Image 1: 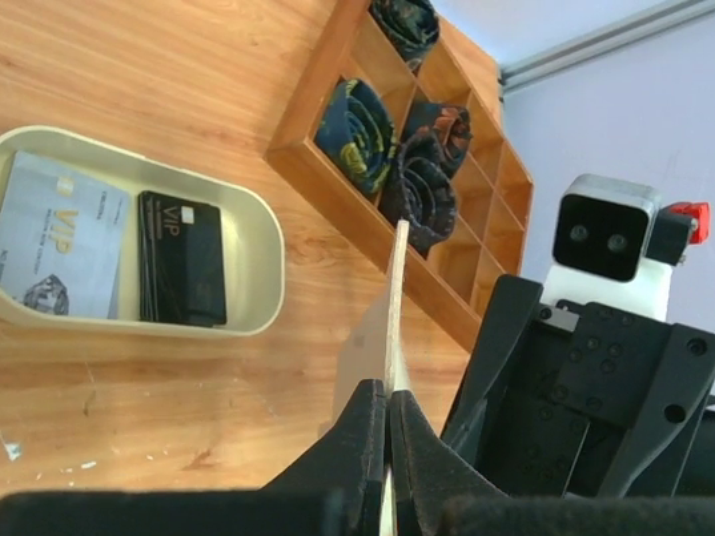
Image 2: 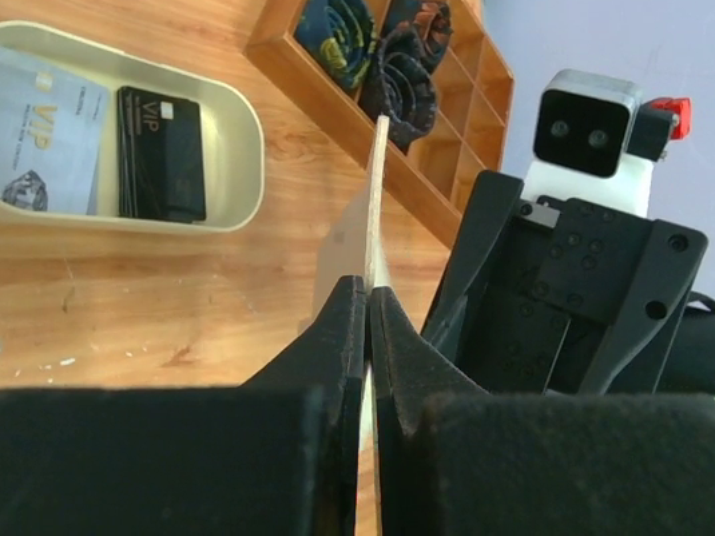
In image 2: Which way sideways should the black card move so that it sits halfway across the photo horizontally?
Right.
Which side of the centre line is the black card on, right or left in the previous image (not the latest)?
Left.
